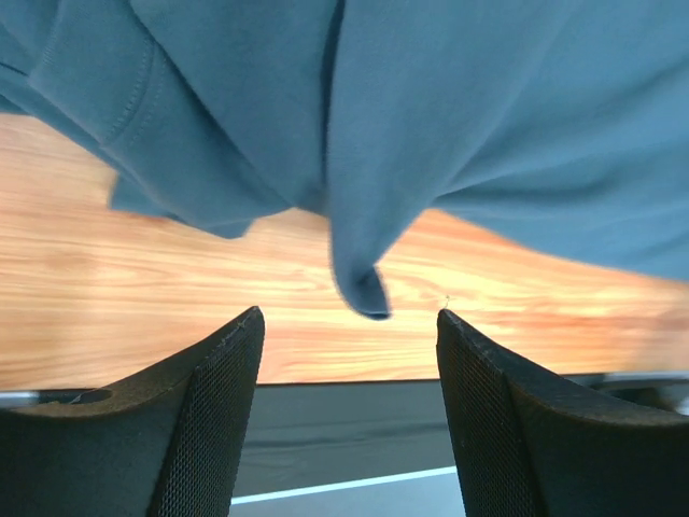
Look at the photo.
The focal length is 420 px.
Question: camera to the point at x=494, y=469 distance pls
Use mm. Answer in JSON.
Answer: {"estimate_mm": 88}

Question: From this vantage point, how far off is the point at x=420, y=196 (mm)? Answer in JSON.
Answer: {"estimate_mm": 187}

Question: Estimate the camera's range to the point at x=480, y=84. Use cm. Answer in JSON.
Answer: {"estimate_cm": 16.9}

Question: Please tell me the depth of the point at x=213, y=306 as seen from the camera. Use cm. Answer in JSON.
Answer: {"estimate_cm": 23.6}

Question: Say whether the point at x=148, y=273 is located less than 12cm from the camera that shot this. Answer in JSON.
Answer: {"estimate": false}

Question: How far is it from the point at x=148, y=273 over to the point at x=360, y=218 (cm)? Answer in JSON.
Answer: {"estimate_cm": 11.4}

